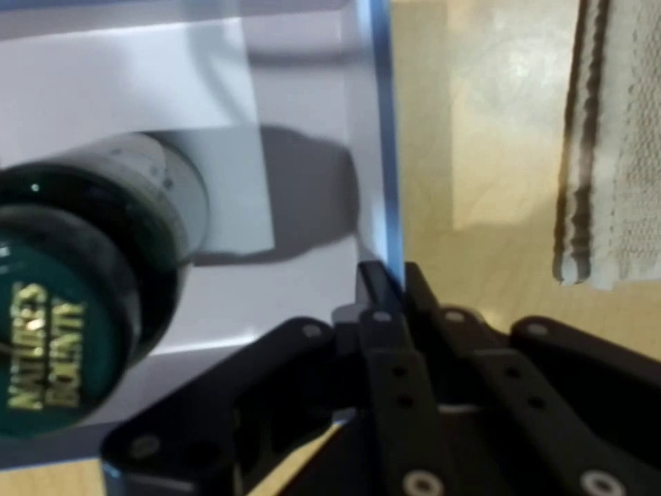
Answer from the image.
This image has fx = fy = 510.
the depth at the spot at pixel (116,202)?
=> approximately 9.7 cm
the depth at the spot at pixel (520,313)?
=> approximately 21.9 cm
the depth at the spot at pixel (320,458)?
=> approximately 8.5 cm
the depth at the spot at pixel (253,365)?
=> approximately 10.5 cm
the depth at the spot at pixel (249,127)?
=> approximately 17.7 cm
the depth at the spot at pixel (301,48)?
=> approximately 17.2 cm
